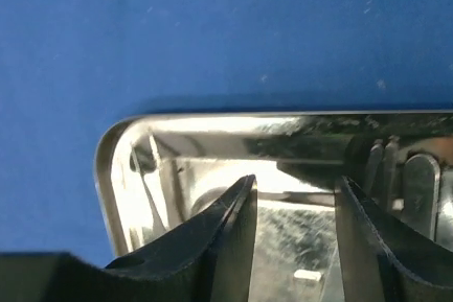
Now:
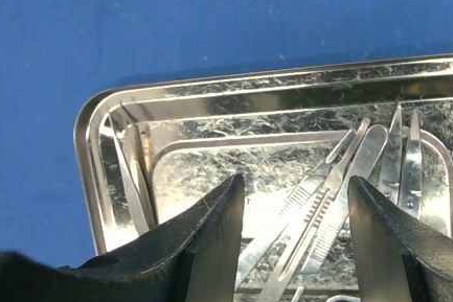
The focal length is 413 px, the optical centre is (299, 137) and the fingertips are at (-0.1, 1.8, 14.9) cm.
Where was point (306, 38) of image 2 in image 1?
[423, 59]
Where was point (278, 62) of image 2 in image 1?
[374, 90]
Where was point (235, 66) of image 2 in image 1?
[306, 93]
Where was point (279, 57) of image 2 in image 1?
[376, 84]
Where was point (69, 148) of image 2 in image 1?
[89, 182]
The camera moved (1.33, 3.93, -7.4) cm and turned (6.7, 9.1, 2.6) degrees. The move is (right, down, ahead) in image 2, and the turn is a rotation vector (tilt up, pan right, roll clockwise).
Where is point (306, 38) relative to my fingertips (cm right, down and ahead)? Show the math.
Same point in image 1: (423, 59)
Lens distortion: small
Without the rotation = (423, 59) rotated by (-6.7, -9.1, -2.6) degrees = (350, 106)
Shift in y = 106 - 38 = 68 px
Pixels from centre = 106 - 137 = -31 px
Depth = (focal length · move down - pixels from centre · move ahead) / shift = (413 · 3.93 - (-31) · (-7.4)) / 68 = (1623.09 - 229.4) / 68 = 1393.69 / 68 = 20.5 cm
Right of the camera = (x - centre x) · depth / focal length = (306 - 299) · 20.5 / 413 = 0.3 cm
Down from the camera = (y - centre y) · depth / focal length = (38 - 137) · 20.5 / 413 = -4.9 cm
Offset = (right, down, depth) - fingertips = (0.3, -4.9, 20.5) - (-0.1, 1.8, 14.9) = (0.4, -6.7, 5.6) cm
Between the fingers? no
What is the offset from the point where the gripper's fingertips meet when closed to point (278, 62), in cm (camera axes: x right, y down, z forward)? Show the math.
Same point in image 1: (374, 90)
Lens distortion: small
Without the rotation = (374, 90) rotated by (-6.7, -9.1, -2.6) degrees = (306, 137)
Shift in y = 137 - 62 = 75 px
Pixels from centre = 137 - 137 = 0 px
Depth = (focal length · move down - pixels from centre · move ahead) / shift = (413 · 3.93 - 0 · (-7.4)) / 75 = (1623.09 - 0) / 75 = 1623.09 / 75 = 21.6 cm
Right of the camera = (x - centre x) · depth / focal length = (278 - 299) · 21.6 / 413 = -1.1 cm
Down from the camera = (y - centre y) · depth / focal length = (62 - 137) · 21.6 / 413 = -3.9 cm
Offset = (right, down, depth) - fingertips = (-1.1, -3.9, 21.6) - (-0.1, 1.8, 14.9) = (-1.0, -5.7, 6.7) cm
Between the fingers? no
